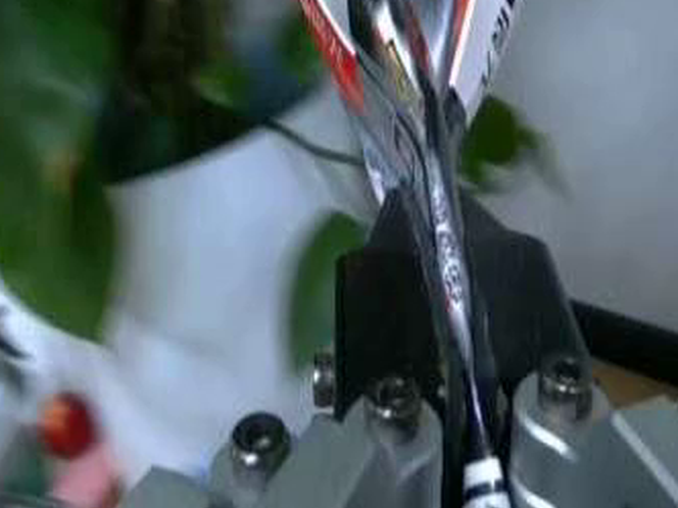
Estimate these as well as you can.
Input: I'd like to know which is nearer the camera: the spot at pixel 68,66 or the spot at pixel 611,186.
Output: The spot at pixel 68,66
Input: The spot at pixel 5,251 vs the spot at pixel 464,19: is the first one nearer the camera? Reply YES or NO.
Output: NO
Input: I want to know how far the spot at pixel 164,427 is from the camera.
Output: 69.4 cm
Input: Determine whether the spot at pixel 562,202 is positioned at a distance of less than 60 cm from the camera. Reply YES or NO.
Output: NO
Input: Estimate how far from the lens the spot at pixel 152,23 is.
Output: 47.5 cm
